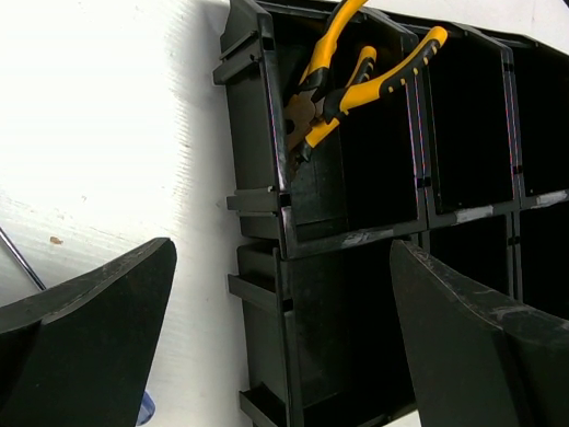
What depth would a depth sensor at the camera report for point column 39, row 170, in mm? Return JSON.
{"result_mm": 253}
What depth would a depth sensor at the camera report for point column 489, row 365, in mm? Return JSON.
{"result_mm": 73}
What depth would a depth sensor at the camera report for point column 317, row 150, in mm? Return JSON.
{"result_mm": 350}
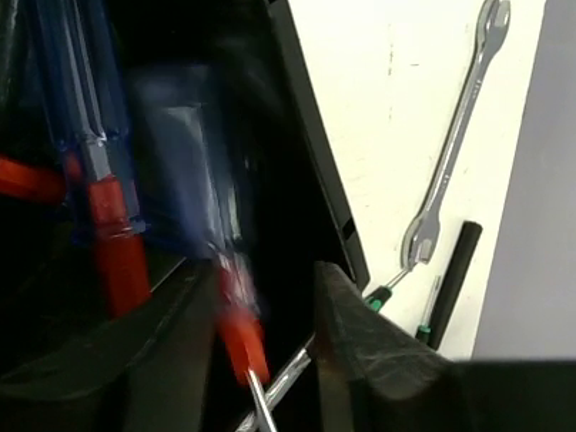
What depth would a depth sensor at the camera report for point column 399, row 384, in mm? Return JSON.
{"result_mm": 69}
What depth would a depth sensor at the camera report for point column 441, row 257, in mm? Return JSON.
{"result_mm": 513}
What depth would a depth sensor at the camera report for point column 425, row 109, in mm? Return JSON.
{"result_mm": 402}
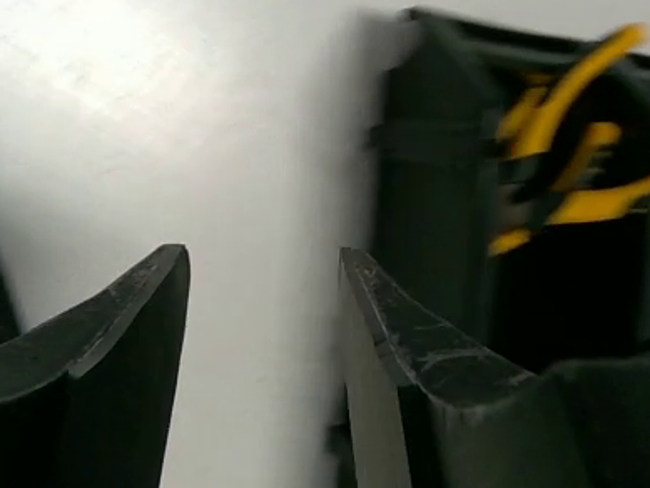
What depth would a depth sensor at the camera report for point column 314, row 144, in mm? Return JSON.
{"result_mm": 290}
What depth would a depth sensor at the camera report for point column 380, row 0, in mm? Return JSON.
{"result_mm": 291}
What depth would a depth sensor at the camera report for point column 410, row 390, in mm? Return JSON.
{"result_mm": 71}
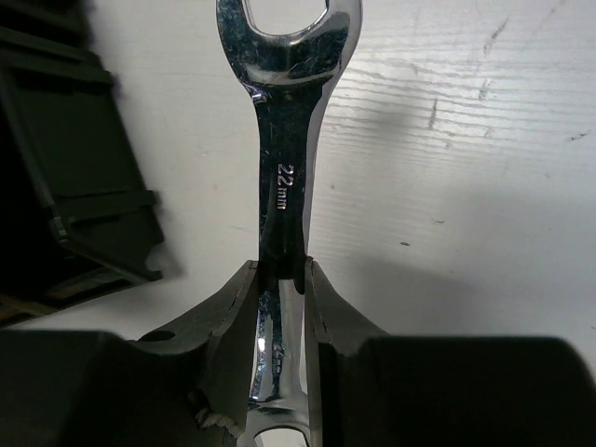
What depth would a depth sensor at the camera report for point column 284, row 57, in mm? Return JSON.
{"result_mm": 110}
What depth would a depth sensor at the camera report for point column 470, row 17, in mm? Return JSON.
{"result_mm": 171}
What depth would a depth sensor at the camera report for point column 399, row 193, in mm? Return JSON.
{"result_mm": 198}
